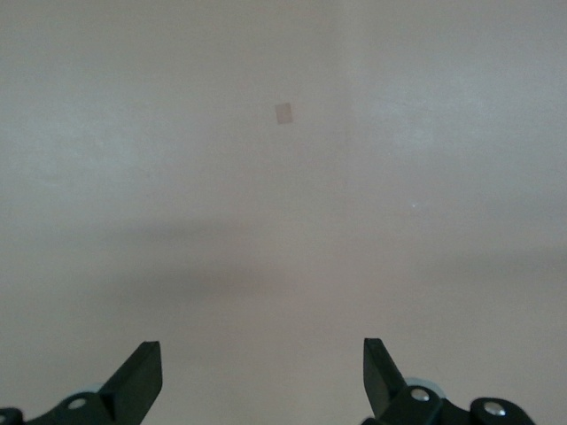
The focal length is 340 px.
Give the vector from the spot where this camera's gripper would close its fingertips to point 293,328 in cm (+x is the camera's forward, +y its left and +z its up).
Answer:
(40.7, -2.3, -12.4)

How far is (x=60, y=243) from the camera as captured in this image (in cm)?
56.4

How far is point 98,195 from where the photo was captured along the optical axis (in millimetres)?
550

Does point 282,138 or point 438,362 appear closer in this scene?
point 282,138

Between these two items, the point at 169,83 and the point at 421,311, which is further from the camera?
the point at 421,311

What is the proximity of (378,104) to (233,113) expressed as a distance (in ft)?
0.719

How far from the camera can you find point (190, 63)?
1.685 ft

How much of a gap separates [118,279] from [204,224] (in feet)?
0.578

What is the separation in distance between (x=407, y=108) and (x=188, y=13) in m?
0.354

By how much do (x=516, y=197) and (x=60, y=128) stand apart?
28.27 inches

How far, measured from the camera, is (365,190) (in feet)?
1.744

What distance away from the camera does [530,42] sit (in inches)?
19.26

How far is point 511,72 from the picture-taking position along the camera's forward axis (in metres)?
0.496

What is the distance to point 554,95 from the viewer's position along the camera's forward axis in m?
0.498

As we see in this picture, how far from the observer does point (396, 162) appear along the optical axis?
52.3 cm

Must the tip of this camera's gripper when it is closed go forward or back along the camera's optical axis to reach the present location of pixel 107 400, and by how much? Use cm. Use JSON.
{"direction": "back", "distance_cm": 5.2}

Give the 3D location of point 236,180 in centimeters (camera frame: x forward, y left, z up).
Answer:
(53.8, 7.7, 5.7)

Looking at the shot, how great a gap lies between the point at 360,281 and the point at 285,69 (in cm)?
34.8

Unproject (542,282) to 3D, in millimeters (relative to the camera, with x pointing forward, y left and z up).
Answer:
(541, -408, -106)

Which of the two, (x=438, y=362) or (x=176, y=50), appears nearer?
(x=176, y=50)

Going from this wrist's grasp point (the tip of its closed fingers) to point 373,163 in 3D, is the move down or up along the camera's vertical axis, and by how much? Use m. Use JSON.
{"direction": "up", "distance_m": 0.143}

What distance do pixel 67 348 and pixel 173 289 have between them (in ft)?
0.726

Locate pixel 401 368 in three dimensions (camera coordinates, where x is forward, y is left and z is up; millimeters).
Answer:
(574, -194, -257)

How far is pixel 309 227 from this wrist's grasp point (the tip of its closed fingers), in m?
0.386

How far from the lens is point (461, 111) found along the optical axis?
19.97 inches
